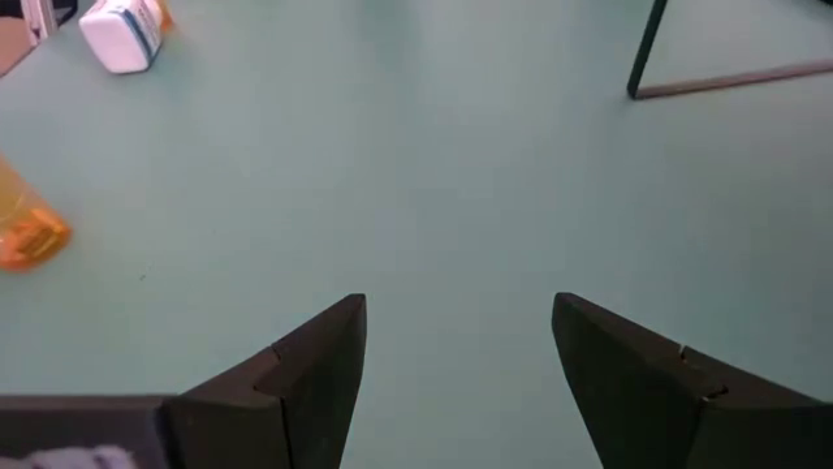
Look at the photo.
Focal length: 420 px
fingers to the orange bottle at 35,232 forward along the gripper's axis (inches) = 4.8
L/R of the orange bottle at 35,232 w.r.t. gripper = left
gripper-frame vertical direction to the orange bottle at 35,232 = down
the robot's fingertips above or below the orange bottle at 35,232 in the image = below
